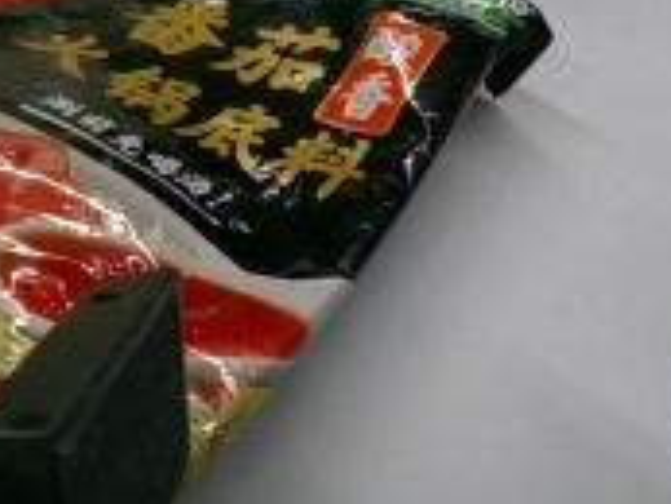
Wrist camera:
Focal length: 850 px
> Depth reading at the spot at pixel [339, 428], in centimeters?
Estimated at 14.8 cm.
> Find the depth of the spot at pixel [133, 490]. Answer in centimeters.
Looks like 7.9 cm.
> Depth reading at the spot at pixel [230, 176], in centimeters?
Roughly 15.7 cm.
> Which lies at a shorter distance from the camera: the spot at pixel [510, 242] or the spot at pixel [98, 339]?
The spot at pixel [98, 339] is nearer.
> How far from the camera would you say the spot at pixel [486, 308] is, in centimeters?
About 17.0 cm.
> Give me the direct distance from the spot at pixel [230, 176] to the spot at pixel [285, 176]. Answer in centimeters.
1.0 cm or so.
